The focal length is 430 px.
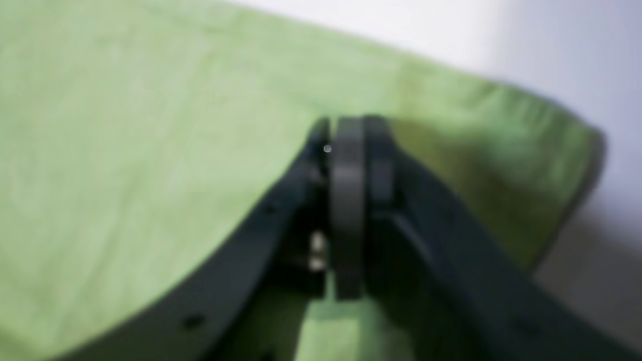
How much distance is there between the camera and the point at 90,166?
0.469 feet

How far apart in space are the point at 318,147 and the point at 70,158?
9.1 centimetres

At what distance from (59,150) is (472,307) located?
13.9 cm

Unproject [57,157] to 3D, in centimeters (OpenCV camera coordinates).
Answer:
(-8.4, -0.8, 14.6)

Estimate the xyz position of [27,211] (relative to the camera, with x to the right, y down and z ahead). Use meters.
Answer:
(-0.095, 0.010, 0.150)

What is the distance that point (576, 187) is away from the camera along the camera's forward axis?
10.2 cm

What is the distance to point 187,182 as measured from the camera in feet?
0.440

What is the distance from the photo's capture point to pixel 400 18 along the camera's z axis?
0.376 ft

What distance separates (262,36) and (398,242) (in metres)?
0.077

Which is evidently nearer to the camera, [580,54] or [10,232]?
[580,54]

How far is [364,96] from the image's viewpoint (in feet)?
0.389

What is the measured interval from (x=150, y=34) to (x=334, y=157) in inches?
3.27

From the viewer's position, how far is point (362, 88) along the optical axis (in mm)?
119

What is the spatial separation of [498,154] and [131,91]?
0.111m

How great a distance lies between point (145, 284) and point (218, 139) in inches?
1.98

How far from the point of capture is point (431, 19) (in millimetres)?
112

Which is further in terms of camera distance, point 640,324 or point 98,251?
point 98,251

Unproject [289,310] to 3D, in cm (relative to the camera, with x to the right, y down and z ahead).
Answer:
(-0.6, 2.5, 8.6)

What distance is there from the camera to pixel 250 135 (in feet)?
0.422

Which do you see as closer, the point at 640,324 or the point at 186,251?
the point at 640,324

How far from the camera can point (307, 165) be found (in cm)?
9.5
